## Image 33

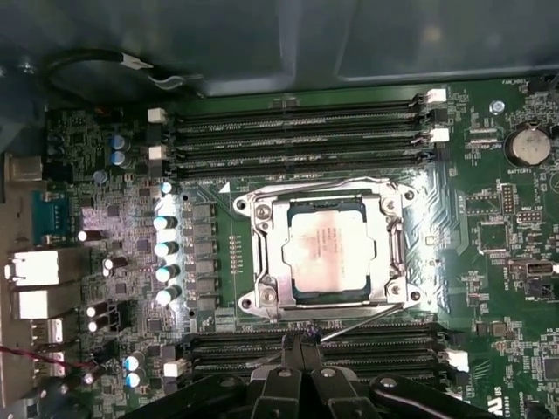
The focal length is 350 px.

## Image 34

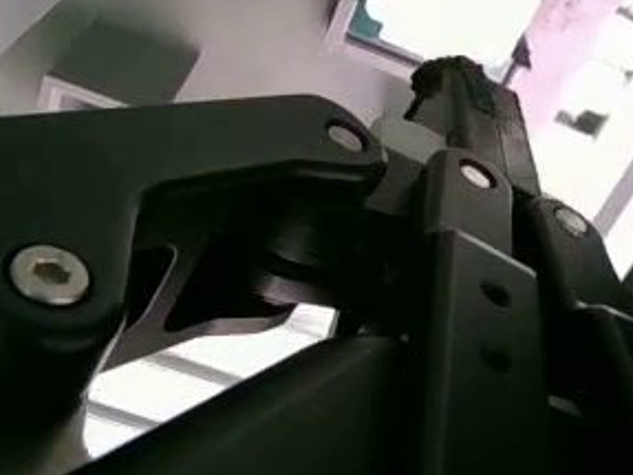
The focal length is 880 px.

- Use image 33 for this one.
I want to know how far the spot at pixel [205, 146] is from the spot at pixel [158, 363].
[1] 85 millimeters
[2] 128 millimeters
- 2
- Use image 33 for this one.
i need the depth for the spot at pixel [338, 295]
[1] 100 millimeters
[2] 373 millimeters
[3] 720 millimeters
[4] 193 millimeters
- 4
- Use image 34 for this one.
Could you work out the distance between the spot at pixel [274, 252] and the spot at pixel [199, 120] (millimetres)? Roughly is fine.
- 19 millimeters
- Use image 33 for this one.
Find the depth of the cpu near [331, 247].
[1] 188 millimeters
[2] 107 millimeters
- 1
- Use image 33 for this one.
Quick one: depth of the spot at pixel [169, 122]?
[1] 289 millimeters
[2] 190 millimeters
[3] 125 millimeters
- 2
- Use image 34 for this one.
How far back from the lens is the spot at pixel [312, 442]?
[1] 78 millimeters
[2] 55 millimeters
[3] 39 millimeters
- 1
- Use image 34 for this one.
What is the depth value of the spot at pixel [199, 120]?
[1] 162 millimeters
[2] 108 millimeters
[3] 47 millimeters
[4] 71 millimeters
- 2
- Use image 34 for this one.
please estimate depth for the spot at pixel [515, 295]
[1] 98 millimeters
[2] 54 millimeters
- 1
